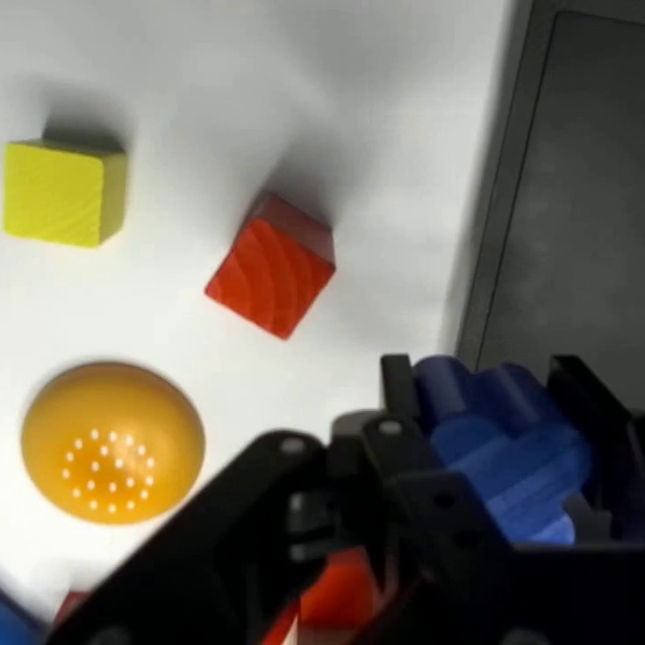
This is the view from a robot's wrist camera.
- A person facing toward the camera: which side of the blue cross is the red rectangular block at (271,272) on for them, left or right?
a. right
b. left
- a
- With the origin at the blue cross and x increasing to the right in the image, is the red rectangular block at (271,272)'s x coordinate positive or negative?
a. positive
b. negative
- b
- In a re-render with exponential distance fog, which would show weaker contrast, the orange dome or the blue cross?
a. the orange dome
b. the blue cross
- a
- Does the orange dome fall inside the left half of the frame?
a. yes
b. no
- a
